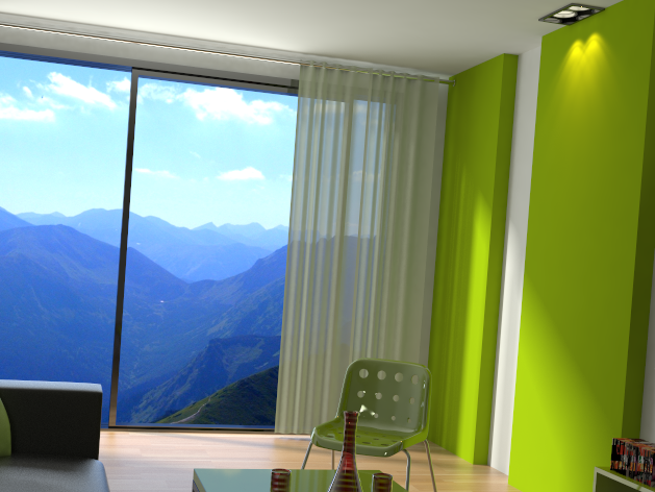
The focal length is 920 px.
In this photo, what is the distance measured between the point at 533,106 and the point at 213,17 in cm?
201

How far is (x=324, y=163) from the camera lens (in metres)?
6.44

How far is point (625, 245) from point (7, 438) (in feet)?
9.59

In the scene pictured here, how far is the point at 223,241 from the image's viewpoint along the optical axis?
41.0 ft

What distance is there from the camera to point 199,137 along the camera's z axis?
40.9 feet

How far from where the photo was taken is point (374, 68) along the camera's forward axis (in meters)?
6.64

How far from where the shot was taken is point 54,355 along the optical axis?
11981 mm

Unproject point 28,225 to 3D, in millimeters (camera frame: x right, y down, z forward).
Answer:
(-3826, -257, 11856)

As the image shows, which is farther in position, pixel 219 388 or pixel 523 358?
pixel 219 388

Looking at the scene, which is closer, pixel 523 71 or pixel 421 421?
pixel 421 421

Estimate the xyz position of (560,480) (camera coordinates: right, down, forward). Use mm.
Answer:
(1235, 1238, 4839)

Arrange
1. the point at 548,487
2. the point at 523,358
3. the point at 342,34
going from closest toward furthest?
the point at 548,487, the point at 523,358, the point at 342,34

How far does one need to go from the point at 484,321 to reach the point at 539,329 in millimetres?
741

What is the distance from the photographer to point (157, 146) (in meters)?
12.4

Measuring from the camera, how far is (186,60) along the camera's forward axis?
6.29 metres

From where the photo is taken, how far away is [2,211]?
11.7 meters

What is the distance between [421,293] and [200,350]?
642 centimetres

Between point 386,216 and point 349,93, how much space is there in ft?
2.94

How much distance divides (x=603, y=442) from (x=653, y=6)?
82.6 inches

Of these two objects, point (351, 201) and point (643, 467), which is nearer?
point (643, 467)

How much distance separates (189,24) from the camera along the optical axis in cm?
578

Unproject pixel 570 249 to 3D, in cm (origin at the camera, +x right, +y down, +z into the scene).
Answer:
(130, 2, 495)

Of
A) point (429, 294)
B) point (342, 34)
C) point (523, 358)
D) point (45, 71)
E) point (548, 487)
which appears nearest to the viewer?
point (548, 487)
